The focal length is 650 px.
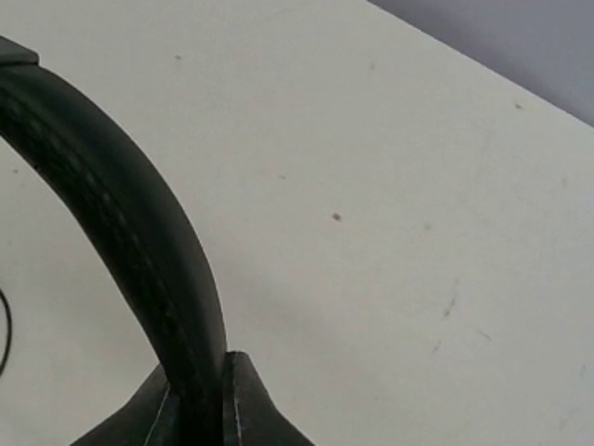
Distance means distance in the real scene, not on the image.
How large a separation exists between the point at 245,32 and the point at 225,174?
0.15 meters

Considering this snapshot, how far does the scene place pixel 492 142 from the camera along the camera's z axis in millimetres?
574

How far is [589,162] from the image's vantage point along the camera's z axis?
0.58 meters

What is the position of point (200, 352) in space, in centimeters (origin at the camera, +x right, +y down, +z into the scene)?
(-1.7, 2.2, 10.8)

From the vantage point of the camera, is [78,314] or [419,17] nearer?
[78,314]

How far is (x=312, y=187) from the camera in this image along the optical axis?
0.53 meters

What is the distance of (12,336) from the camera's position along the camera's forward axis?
440mm

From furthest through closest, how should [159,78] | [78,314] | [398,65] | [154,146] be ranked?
[398,65] → [159,78] → [154,146] → [78,314]

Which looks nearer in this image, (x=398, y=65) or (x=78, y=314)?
(x=78, y=314)

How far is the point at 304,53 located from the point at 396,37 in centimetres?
8.9

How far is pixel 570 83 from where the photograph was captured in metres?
0.59

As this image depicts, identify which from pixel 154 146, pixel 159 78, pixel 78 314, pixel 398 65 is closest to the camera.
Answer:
pixel 78 314

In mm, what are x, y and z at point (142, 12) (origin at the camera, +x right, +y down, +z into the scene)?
(-142, -191, 603)

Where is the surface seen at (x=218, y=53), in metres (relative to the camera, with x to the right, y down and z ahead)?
(-0.071, -0.149, 0.588)

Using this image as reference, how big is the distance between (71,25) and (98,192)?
543 mm

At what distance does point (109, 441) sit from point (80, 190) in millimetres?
40

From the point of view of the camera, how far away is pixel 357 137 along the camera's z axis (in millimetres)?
561

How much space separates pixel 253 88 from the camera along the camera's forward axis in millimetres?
574

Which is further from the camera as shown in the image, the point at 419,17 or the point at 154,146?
the point at 419,17

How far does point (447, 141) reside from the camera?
1.870 feet

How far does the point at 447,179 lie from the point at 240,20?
0.24 metres

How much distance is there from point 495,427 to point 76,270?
12.72 inches

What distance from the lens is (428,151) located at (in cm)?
56.2
